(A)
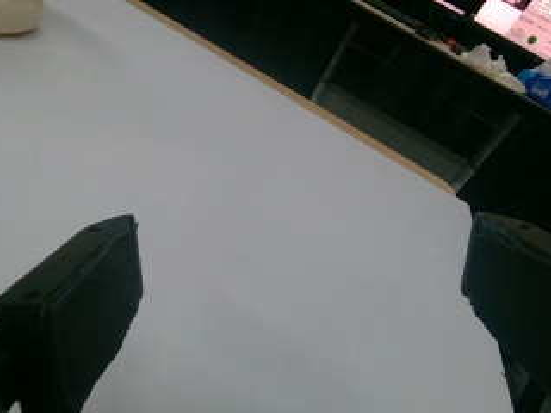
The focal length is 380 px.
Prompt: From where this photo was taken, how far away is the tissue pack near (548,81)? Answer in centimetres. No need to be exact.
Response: About 116 cm.

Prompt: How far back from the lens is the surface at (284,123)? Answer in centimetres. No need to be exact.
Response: About 40 cm.

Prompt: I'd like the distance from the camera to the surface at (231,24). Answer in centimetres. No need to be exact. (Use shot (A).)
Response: About 184 cm.

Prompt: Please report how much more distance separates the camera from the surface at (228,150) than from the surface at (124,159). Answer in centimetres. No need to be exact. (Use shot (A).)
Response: About 6 cm.

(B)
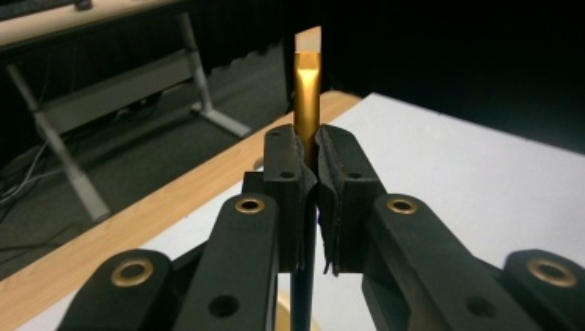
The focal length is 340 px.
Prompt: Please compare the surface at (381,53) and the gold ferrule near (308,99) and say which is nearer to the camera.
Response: The gold ferrule near (308,99).

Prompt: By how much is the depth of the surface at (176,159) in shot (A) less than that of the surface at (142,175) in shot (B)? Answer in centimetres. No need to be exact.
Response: 134 cm.

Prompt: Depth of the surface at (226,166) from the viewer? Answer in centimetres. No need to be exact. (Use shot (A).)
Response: About 28 cm.

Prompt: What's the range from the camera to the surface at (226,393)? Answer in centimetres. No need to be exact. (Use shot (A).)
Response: About 15 cm.

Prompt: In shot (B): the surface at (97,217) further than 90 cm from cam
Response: Yep.

